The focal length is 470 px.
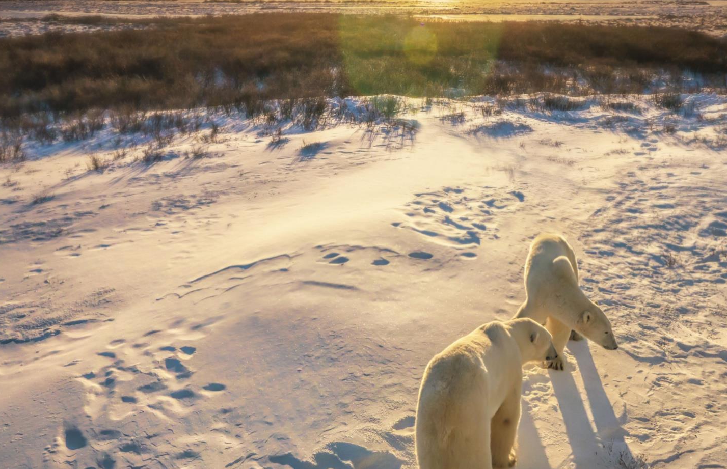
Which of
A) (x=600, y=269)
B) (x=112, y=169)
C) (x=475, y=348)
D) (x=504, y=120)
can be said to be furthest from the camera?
(x=504, y=120)

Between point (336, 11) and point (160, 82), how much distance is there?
38896 mm

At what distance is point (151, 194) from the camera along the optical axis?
9433mm

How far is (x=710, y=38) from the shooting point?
83.7 ft

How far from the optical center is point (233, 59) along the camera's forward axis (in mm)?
23430

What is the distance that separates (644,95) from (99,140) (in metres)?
17.7

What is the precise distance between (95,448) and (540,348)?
356cm

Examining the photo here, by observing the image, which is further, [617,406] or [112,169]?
[112,169]

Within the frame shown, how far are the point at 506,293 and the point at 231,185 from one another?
621 centimetres

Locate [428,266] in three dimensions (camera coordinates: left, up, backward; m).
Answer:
(-0.87, -0.42, -6.19)

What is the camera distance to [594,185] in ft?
30.2

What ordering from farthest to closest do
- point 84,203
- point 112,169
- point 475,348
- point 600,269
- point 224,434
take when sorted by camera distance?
1. point 112,169
2. point 84,203
3. point 600,269
4. point 224,434
5. point 475,348

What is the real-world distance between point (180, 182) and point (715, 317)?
935cm

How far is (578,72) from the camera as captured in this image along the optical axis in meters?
22.0

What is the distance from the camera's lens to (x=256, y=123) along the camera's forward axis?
567 inches

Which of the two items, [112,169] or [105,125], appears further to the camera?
[105,125]

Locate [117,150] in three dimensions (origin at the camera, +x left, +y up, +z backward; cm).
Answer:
(613, 208, -1262)

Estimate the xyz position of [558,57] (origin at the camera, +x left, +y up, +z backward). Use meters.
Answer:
(-10.16, 9.21, -24.31)

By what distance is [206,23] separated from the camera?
37.8 meters

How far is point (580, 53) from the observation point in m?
25.6

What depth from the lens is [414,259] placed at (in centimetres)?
632

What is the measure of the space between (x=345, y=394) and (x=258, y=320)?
150 cm

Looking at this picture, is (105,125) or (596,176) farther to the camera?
(105,125)
